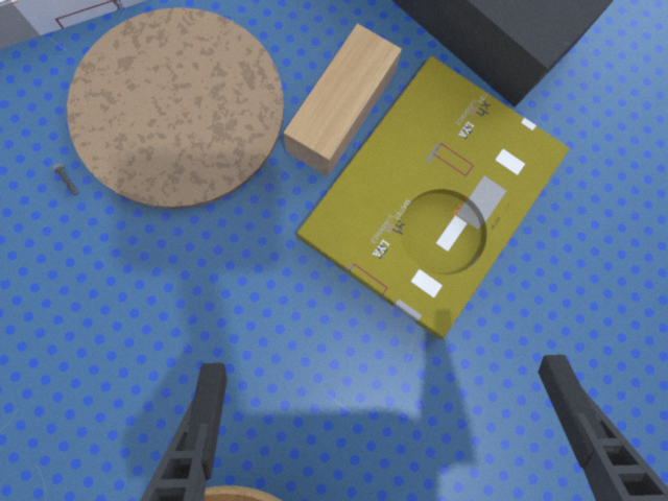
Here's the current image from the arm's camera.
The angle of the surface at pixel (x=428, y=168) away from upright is 90 deg.
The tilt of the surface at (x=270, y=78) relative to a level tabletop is 0 deg.
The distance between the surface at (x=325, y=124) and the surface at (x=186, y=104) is 3 inches.
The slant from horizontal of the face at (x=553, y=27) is 0 deg.
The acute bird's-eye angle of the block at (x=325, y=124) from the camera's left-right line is 59 deg.
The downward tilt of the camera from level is 79 deg.
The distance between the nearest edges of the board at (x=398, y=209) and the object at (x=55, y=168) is 4 inches.
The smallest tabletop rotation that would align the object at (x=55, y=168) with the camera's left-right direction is 54 deg.
